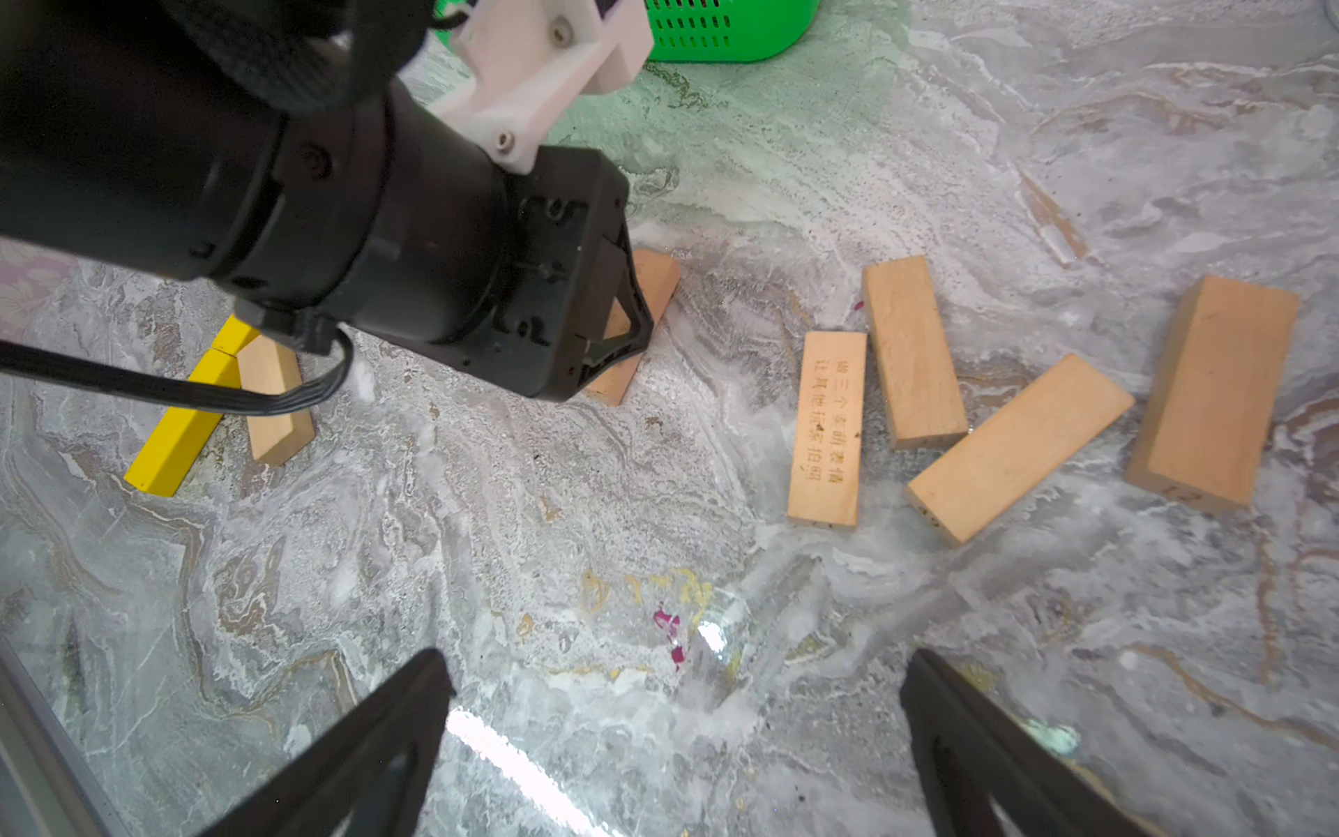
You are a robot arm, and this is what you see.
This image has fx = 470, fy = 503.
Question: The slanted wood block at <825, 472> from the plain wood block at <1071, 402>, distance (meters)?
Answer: 0.086 m

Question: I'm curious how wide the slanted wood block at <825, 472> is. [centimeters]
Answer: 2.4 cm

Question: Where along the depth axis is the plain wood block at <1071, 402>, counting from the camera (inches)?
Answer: 6.5 in

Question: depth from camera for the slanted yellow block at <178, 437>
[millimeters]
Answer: 299 mm

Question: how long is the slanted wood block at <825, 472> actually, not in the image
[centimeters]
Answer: 7.5 cm

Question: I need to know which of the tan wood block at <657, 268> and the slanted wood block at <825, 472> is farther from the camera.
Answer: the tan wood block

